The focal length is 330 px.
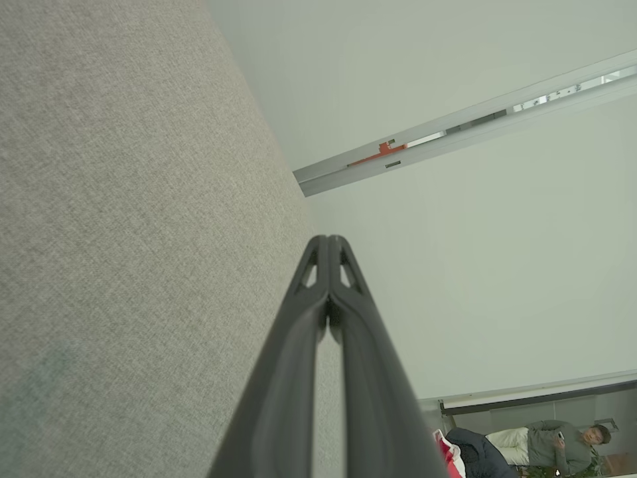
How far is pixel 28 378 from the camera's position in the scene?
0.410 ft

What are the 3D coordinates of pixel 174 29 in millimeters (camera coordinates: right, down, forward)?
(-123, -179, 267)

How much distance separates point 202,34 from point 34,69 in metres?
0.203

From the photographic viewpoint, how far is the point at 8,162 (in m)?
0.132

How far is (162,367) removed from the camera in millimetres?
178

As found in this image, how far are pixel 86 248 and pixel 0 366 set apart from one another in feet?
0.190

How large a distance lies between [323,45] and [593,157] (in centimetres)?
61.9

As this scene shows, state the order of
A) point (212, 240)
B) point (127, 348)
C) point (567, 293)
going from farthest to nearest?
point (567, 293)
point (212, 240)
point (127, 348)

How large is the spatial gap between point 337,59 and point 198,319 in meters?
0.600

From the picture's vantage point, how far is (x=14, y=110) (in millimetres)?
138

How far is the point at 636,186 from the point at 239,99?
2.862 ft

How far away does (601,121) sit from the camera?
2.087 feet

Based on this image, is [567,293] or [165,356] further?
[567,293]

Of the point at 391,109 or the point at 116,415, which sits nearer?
the point at 116,415

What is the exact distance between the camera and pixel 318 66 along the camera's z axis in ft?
2.114

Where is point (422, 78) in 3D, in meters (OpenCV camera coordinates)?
(0.206, -0.320, 0.634)

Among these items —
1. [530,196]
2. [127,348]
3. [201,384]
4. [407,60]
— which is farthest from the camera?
[530,196]

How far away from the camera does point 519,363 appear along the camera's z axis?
3.518ft

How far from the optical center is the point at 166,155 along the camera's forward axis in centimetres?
21.7

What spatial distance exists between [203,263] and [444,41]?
2.035ft

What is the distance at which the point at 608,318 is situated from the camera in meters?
0.913

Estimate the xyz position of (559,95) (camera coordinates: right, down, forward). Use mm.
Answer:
(476, -284, 621)

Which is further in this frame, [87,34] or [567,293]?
[567,293]
